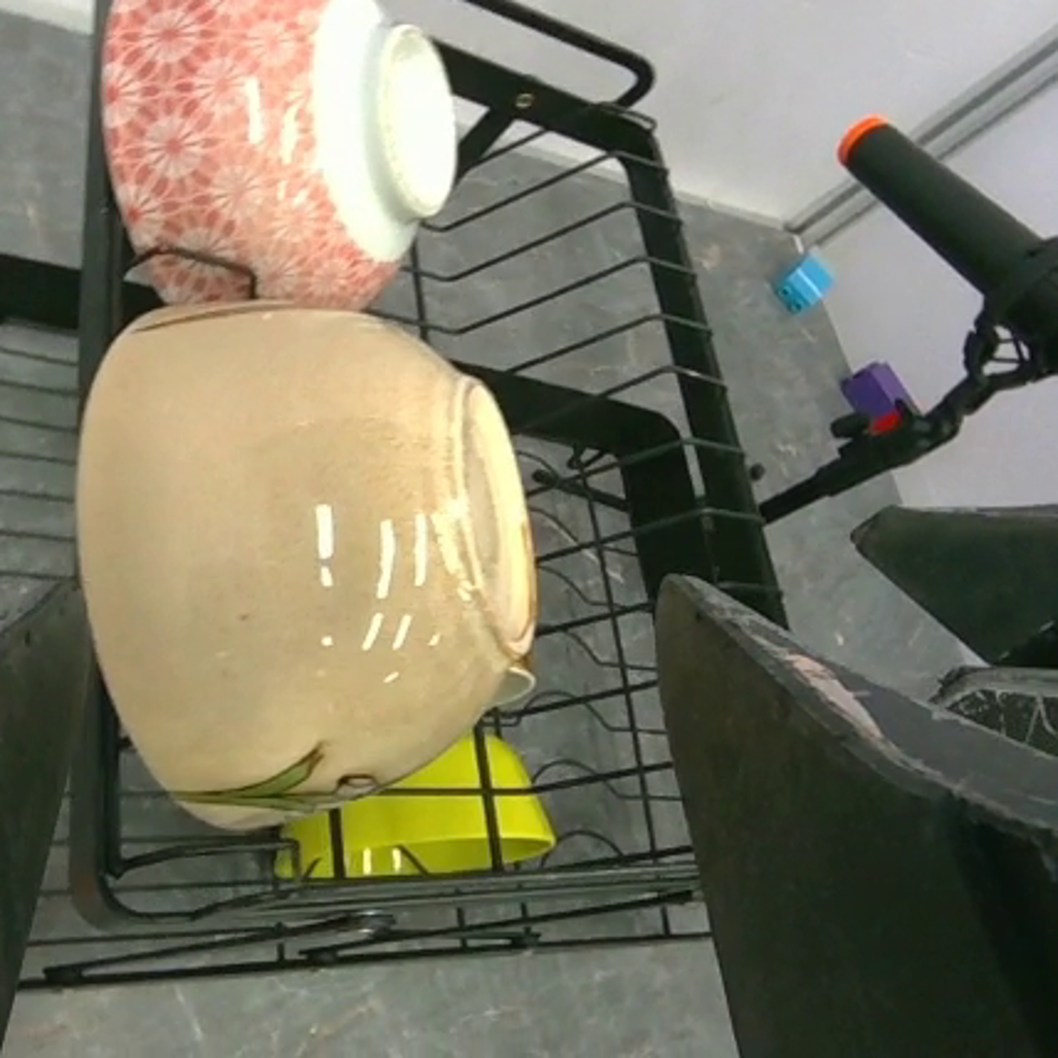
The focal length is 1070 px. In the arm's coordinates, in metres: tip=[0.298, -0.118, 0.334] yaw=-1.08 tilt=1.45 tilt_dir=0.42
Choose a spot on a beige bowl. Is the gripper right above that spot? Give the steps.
Beige bowl: at (307, 577)
Spot straight below the gripper: (217, 709)
Offset right in the picture ≈ 0.007 m
Offset up in the picture ≈ 0.019 m
Picture right, in the arm's axes = (cos(yaw), sin(yaw)) = (cos(-1.08), sin(-1.08)) = (0.471, -0.882)
Picture up, in the arm's axes = (-sin(yaw), cos(yaw)) = (0.882, 0.471)
Move = offset right × picture right + offset up × picture up = 0.007 × (0.471, -0.882) + 0.019 × (0.882, 0.471) = (0.020, 0.003) m
Target = tip + move = (0.298, -0.118) + (0.020, 0.003) = (0.318, -0.115) m
Distance to move = √(0.020² + 0.003²) = 0.02022 m
Lined up (within 0.02 m)? 0.02022 ≥ 0.02, so no
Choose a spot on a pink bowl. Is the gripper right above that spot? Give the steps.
Pink bowl: at (280, 124)
Spot straight below the gripper: (217, 709)
Offset right in the picture ≈ 0.000 m
Offset up in the picture ≈ 0.136 m
Picture right, in the arm's axes = (cos(yaw), sin(yaw)) = (cos(-1.08), sin(-1.08)) = (0.471, -0.882)
Picture up, in the arm's axes = (-sin(yaw), cos(yaw)) = (0.882, 0.471)
Move = offset right × picture right + offset up × picture up = 0.000 × (0.471, -0.882) + 0.136 × (0.882, 0.471) = (0.120, 0.064) m
Target = tip + move = (0.298, -0.118) + (0.120, 0.064) = (0.418, -0.054) m
Distance to move = √(0.120² + 0.064²) = 0.136 m
Lined up (within 0.02 m)? 0.136 ≥ 0.02, so no
